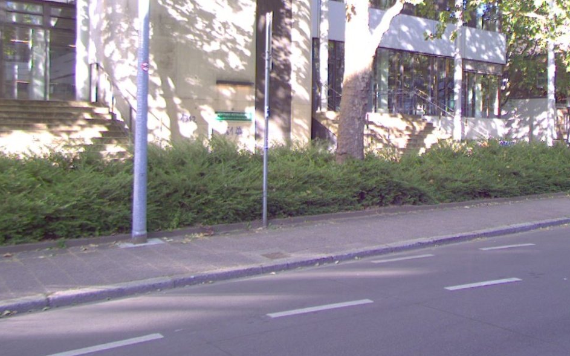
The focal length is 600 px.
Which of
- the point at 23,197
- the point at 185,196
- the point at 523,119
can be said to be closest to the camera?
the point at 23,197

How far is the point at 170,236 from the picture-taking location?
340 inches

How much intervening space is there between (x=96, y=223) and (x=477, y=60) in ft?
91.6

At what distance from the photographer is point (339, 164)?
36.8 ft

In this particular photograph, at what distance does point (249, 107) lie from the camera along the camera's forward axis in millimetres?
18547

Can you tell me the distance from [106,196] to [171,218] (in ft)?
3.06

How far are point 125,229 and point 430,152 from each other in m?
8.14

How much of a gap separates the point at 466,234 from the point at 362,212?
202cm

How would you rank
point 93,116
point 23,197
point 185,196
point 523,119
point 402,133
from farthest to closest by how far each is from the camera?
1. point 523,119
2. point 402,133
3. point 93,116
4. point 185,196
5. point 23,197

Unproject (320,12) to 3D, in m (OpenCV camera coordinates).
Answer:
(1.28, -5.70, 21.11)

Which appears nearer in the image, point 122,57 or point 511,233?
point 511,233

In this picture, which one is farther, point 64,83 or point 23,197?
point 64,83

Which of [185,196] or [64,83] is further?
[64,83]

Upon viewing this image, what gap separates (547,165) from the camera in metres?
14.6

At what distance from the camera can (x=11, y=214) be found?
773 centimetres

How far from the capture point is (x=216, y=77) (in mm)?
17863

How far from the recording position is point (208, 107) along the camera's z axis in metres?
17.8

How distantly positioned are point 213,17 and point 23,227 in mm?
11068

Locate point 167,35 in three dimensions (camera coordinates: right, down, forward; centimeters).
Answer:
(-324, -382, 1694)

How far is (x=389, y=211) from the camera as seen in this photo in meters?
10.9

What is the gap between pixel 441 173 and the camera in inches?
494

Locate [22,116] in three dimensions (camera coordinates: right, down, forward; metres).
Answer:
(-6.20, -1.43, 14.92)

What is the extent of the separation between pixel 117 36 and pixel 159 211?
9.36 m
